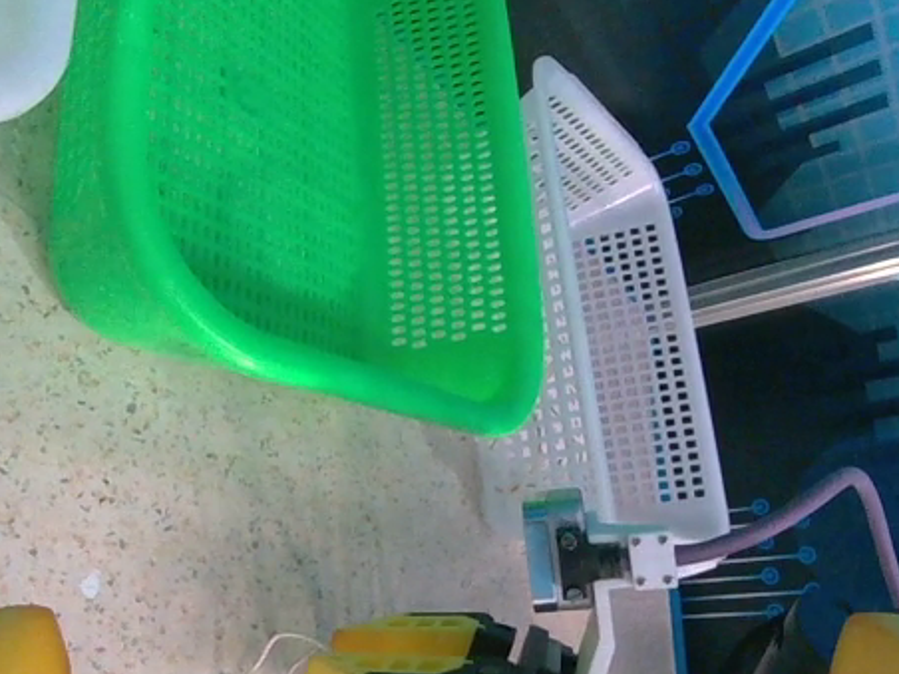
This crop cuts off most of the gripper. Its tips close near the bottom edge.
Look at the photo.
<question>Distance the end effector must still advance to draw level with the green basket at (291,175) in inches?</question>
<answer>~14.1 in</answer>
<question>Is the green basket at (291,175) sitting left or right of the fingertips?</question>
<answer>left</answer>
